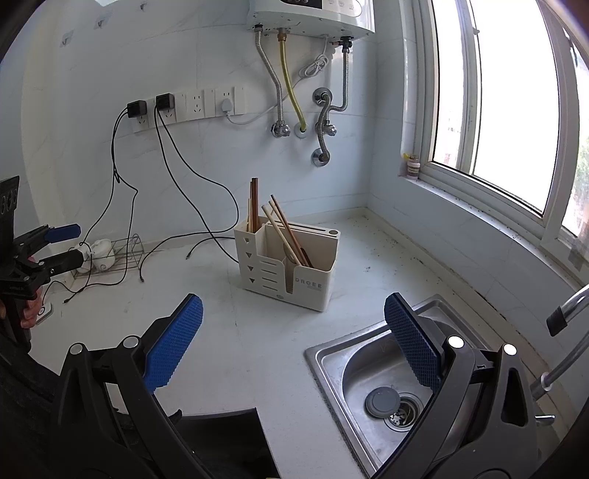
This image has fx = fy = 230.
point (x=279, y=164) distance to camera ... 70.2 cm.
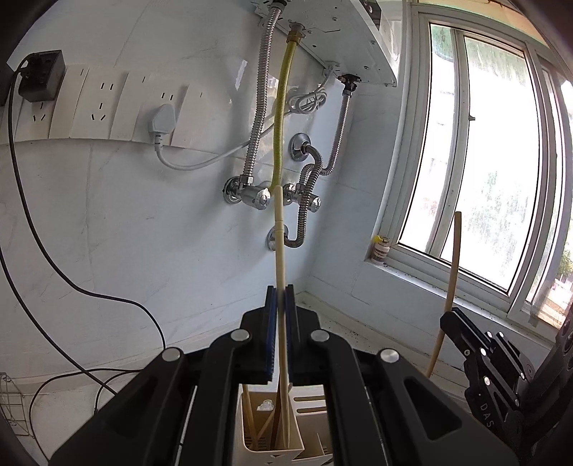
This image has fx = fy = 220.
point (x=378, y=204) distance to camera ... 55.6 cm.
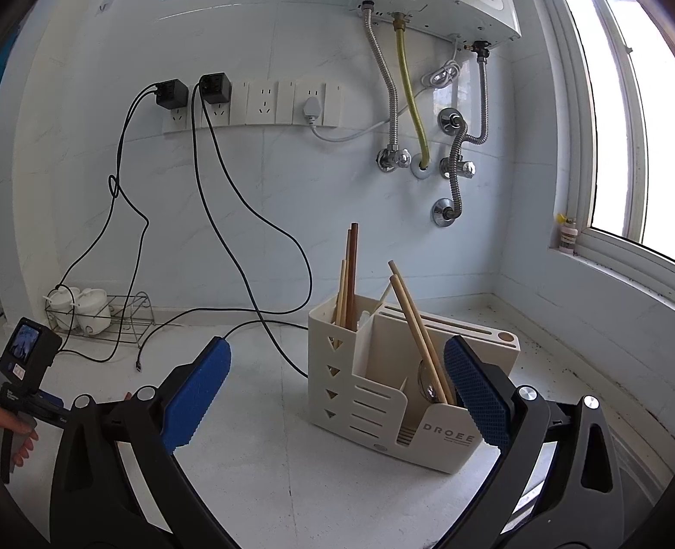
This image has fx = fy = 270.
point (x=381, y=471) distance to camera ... 24.4 cm.
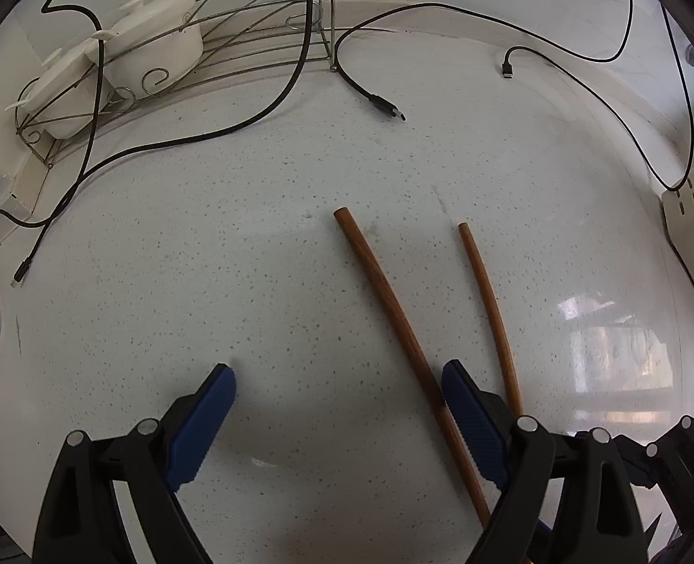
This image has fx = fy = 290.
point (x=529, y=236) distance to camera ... 14.1 cm.
